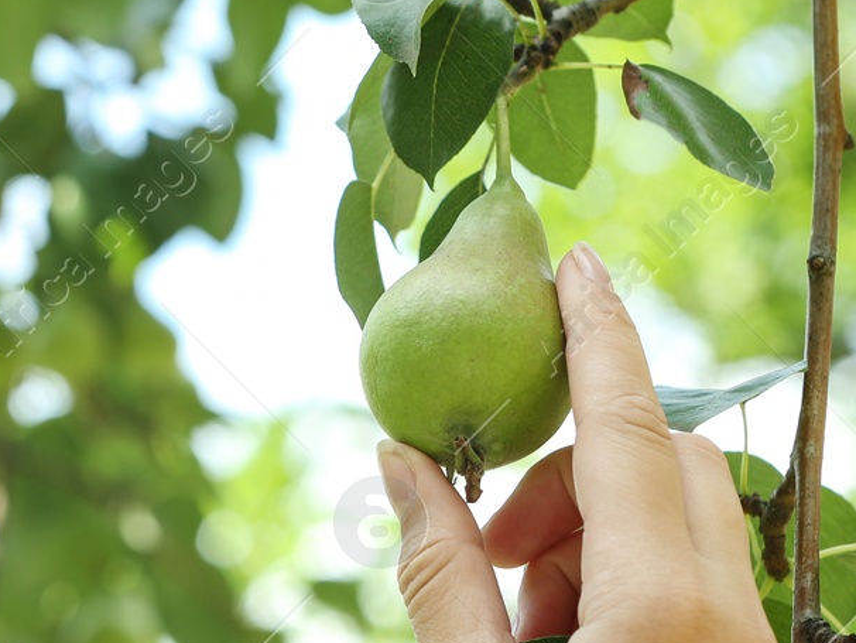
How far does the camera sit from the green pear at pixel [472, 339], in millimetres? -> The camera is separated from the green pear at pixel [472, 339] by 530 millimetres.
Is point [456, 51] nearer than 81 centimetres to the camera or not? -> yep
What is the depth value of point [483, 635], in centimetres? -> Relative to the camera, point [483, 635] sits at a depth of 53.1 centimetres.
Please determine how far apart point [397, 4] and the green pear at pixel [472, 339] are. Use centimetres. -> The green pear at pixel [472, 339] lies at a distance from point [397, 4] of about 7.6 centimetres.
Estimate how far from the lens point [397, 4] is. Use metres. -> The estimated depth of point [397, 4] from the camera is 0.527 metres.
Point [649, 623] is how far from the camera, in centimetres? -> From the lens, point [649, 623] is about 49.8 centimetres away.
